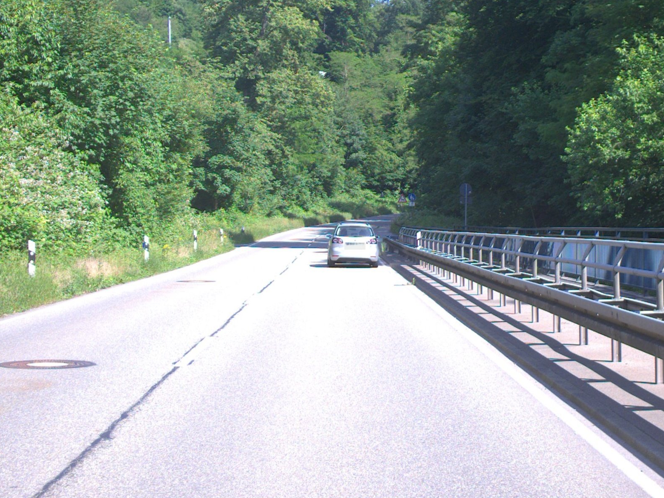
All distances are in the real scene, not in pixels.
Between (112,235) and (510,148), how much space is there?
125 ft

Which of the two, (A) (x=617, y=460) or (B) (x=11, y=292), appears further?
(B) (x=11, y=292)

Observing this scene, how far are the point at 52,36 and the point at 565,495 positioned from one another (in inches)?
1445

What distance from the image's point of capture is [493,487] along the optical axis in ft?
27.7

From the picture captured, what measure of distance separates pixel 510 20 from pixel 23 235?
44.0 m

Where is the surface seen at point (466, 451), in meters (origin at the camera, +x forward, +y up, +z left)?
(9.83, -1.37, -0.92)

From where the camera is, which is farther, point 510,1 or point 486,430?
point 510,1

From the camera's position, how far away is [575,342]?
684 inches

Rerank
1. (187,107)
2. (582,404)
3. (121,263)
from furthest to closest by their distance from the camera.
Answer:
(187,107), (121,263), (582,404)

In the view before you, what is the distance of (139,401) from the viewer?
12.6 meters

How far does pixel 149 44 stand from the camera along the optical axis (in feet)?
149

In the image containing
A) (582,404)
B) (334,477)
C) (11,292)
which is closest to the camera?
(334,477)

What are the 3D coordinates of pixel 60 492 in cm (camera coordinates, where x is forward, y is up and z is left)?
(820, -137, 154)

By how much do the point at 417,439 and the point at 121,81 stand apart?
35457 millimetres

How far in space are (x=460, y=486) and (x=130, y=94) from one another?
3721cm

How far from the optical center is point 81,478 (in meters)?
8.80

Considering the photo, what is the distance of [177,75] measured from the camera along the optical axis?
180 ft

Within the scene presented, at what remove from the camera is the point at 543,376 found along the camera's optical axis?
47.4ft

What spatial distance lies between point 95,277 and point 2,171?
10.5 ft

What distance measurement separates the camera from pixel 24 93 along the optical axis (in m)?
42.3

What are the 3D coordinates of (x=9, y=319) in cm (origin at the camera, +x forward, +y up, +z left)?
(2285, -110, 509)

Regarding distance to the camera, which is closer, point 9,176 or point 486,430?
point 486,430

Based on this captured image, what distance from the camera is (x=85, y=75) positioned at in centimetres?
4273
